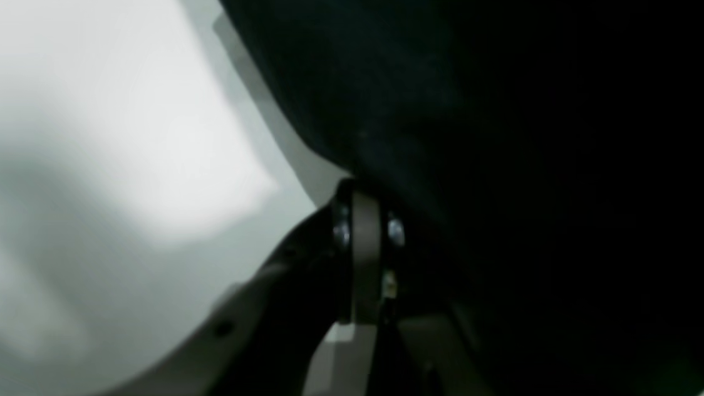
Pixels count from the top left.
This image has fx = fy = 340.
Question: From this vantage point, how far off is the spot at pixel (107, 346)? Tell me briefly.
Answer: About 13.7 cm.

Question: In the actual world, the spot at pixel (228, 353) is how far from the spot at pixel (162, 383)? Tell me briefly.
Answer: Best guess: 1.0 cm.

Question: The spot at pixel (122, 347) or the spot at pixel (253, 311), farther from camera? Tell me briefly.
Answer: Looks like the spot at pixel (122, 347).

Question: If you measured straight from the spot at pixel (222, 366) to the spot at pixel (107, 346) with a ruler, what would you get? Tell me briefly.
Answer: approx 11.6 cm

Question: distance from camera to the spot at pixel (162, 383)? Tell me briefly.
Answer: It's about 5.3 cm away.

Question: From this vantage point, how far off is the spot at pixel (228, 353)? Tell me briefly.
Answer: Depth: 5.8 cm.

